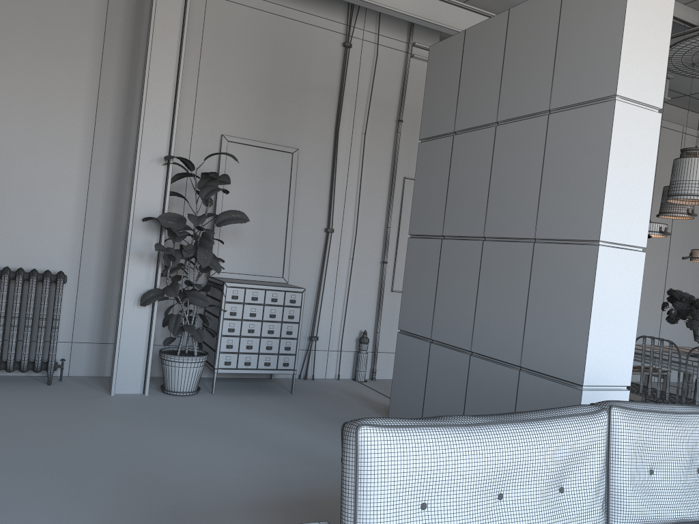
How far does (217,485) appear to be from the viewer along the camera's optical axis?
3441mm

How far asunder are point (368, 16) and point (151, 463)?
5159 millimetres

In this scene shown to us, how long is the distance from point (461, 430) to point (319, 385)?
458 cm

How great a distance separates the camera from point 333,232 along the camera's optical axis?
6.58 m

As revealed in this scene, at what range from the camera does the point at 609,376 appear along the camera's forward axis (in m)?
3.48

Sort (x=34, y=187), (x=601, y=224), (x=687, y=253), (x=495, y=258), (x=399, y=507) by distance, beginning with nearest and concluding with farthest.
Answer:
1. (x=399, y=507)
2. (x=601, y=224)
3. (x=495, y=258)
4. (x=34, y=187)
5. (x=687, y=253)

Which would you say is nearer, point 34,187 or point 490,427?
point 490,427

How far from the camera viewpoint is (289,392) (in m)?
5.86

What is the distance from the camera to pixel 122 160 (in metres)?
5.65

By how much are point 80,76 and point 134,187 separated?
51.3 inches

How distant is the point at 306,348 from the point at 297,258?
3.27 feet

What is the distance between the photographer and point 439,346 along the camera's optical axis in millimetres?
4654

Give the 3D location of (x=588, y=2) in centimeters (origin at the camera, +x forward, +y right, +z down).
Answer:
(363, 143, -156)

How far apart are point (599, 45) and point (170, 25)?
3483 millimetres

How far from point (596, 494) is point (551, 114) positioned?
98.4 inches

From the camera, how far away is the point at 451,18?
252 inches

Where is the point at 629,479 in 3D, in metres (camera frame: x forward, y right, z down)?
(2.16, 1.00, 0.78)

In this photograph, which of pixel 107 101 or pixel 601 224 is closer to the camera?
pixel 601 224

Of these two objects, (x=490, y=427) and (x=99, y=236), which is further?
(x=99, y=236)

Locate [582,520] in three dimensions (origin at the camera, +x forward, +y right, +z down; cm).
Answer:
(200, 77, 86)

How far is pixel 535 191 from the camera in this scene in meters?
3.88

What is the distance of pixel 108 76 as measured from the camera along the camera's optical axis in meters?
5.56

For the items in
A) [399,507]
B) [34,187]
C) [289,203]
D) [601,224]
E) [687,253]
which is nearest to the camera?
[399,507]
